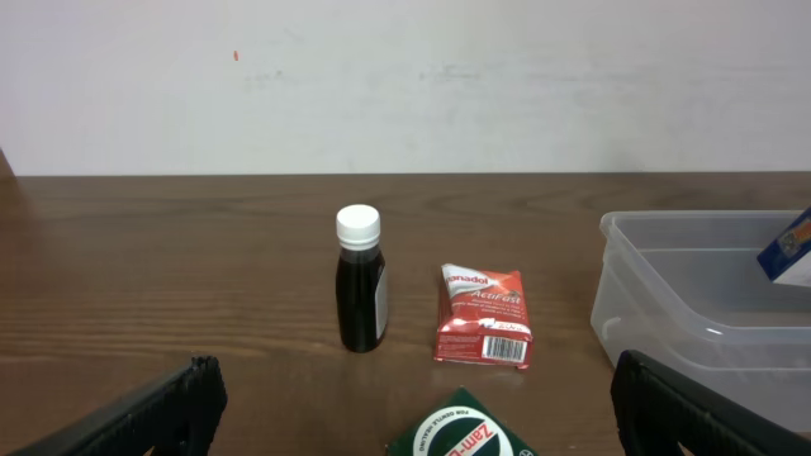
<question>In a 1x2 grid whose cells are indexed by decreasing x, which cell contains the blue box at <783, 259>, column 0 or column 1?
(a) column 1
(b) column 0</question>
<answer>b</answer>
<question>Rotating the image by a full turn, which half holds the blue box at <783, 259>, left or right?
(a) left
(b) right</question>
<answer>b</answer>
